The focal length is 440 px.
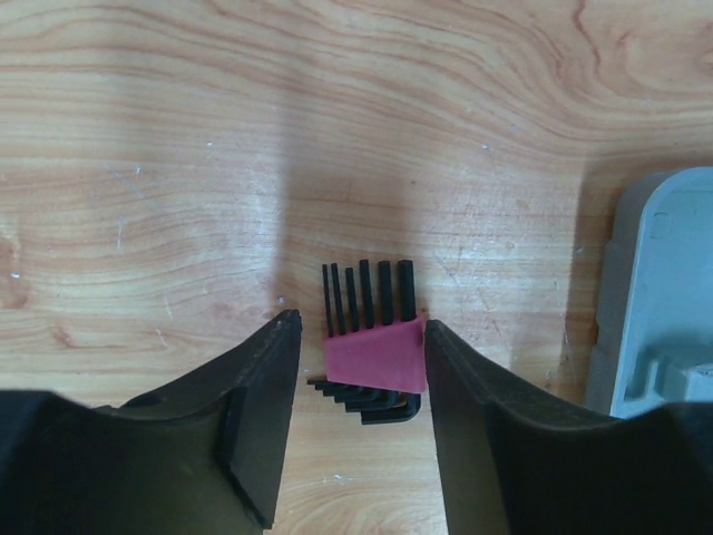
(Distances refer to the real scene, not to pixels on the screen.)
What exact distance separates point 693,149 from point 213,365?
0.526 feet

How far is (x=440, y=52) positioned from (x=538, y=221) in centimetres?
6.3

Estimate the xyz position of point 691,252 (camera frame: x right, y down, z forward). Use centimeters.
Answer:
(11.1, -0.6, 14.5)

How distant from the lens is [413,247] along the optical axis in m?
0.149

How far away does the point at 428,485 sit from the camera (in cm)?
17.6

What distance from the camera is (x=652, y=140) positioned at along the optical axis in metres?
0.140

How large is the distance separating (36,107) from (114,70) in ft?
0.092

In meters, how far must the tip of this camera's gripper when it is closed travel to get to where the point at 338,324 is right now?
0.010

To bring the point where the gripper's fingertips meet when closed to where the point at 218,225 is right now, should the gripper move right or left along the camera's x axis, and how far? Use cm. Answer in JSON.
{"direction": "left", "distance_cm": 4.8}

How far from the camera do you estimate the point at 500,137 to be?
0.139 m

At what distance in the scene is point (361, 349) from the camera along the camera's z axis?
0.493 ft

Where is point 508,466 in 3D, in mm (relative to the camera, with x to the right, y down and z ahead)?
(22, 29, 65)

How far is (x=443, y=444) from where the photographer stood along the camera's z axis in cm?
11.5

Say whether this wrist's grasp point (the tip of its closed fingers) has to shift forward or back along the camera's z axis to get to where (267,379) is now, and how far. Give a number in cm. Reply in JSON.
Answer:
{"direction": "back", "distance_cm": 4.3}

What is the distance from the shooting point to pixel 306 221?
0.146m

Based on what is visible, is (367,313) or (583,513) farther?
(367,313)

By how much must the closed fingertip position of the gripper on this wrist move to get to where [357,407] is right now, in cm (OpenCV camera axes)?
(-0.2, 3.1, 1.1)

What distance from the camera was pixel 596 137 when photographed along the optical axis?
14.0 centimetres

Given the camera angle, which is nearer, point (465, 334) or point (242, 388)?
point (242, 388)

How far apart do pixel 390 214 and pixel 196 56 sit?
0.077 meters

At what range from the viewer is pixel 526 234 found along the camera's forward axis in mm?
148

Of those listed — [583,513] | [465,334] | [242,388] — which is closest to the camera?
[583,513]

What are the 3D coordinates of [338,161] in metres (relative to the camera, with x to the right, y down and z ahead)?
(-0.008, -0.036, 0.141)

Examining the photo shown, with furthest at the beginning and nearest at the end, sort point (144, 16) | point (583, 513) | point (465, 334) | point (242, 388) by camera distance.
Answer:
point (465, 334), point (144, 16), point (242, 388), point (583, 513)

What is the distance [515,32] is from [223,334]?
0.138m

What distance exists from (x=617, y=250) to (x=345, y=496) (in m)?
0.138

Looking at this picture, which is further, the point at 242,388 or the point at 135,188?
the point at 135,188
